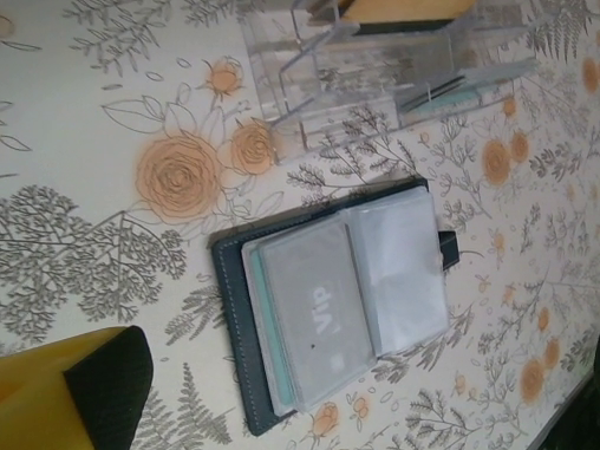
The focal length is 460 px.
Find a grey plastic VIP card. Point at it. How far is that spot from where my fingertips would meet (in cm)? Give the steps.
Where the fingertips would meet: pixel (371, 346), depth: about 9.4 cm
Grey plastic VIP card: pixel (307, 260), depth: about 24.7 cm
Forward = object depth - fingertip depth = 24.7 - 9.4 = 15.3 cm
Right of the fingertips: about -3.1 cm
Down from the fingertips: about 1.0 cm
Distance = sqrt(forward^2 + right^2 + down^2) = sqrt(15.3^2 + (-3.1)^2 + 1.0^2) = 15.6 cm
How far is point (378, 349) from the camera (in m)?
0.279
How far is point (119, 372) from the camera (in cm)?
8.4
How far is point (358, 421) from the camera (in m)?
0.281
